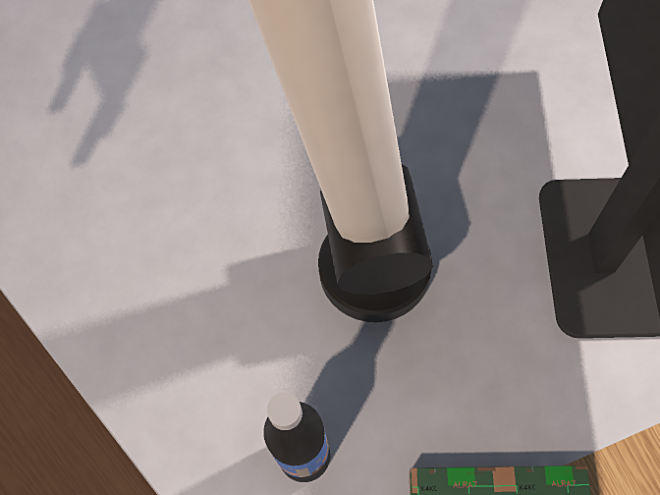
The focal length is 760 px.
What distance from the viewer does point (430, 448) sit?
0.874 m

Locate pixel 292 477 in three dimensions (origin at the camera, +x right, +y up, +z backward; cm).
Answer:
(-4.2, -25.8, -85.0)

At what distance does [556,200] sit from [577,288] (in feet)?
0.409

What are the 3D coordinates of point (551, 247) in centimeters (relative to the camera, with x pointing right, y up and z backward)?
(28.3, 0.1, -96.4)

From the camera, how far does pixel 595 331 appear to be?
2.998ft

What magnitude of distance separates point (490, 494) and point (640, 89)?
47.8 cm

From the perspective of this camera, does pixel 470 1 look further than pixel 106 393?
Yes

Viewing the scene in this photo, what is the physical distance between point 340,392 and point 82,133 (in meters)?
0.529

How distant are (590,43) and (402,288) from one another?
0.496m

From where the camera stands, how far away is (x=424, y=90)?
1.089 metres

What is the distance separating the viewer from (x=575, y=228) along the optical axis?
3.194ft

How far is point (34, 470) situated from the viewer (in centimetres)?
155.5

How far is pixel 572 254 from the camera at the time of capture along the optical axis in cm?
95.8

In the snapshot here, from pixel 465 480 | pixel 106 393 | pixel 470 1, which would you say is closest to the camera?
pixel 465 480

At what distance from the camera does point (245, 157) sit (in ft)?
3.463

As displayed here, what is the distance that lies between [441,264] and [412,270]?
142mm

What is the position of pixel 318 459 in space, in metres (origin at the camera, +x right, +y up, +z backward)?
(-0.012, -0.219, -0.784)

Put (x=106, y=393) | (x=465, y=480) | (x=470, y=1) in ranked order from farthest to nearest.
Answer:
(x=470, y=1) → (x=106, y=393) → (x=465, y=480)

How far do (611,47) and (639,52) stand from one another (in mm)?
99

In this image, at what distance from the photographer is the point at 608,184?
0.999 meters

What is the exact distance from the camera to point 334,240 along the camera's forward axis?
2.733 ft

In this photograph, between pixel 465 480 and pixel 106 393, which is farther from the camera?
pixel 106 393
